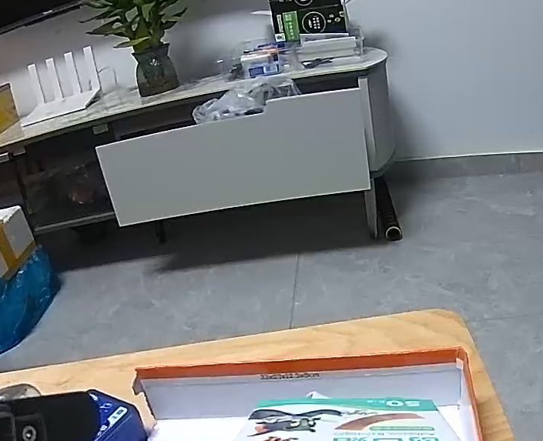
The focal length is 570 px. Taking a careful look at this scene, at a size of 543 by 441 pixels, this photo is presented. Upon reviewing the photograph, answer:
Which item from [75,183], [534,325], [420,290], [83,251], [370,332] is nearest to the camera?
[370,332]

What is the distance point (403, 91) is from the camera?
168.0 centimetres

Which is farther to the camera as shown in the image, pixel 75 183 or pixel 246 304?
pixel 75 183

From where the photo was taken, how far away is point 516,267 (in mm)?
1245

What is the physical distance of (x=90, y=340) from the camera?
4.267 ft

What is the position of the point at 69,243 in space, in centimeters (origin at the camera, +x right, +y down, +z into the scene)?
(-65.6, 5.4, 179.7)

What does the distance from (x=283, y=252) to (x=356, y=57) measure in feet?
1.767

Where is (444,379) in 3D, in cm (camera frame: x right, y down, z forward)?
(11.5, 10.4, 35.9)

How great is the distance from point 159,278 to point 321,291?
0.456 metres

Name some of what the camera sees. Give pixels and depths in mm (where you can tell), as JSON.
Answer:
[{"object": "wooden table", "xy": [220, 352]}, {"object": "blue tin", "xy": [116, 435], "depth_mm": 374}]

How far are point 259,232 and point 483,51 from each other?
33.34 inches

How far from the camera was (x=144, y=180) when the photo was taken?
133.8 centimetres

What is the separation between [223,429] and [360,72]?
105.6 centimetres

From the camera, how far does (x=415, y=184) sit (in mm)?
1752

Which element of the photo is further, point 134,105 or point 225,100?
point 134,105

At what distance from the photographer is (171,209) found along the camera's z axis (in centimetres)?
136.3

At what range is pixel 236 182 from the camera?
4.345 ft

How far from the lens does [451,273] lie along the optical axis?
1270 mm
